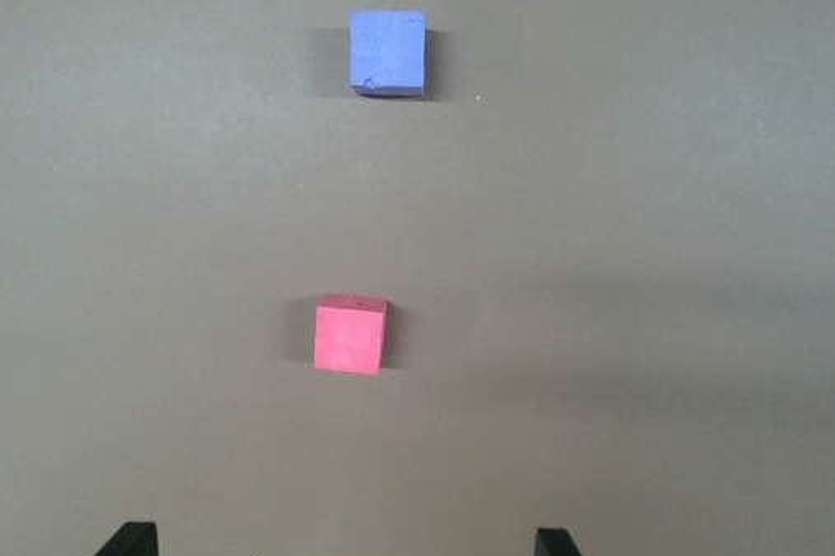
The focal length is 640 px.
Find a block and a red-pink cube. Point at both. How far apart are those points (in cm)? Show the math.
Block: at (387, 40), depth: about 52.0 cm
Red-pink cube: at (351, 323), depth: about 57.8 cm
Offset across the image: about 23.4 cm
Depth offset = 57.8 - 52.0 = 5.8 cm
Total distance = sqrt(offset across the image^2 + depth offset^2) = sqrt(23.4^2 + 5.8^2) = 24.1 cm
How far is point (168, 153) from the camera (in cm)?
60.6
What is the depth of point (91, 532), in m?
0.703
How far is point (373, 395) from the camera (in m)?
0.651
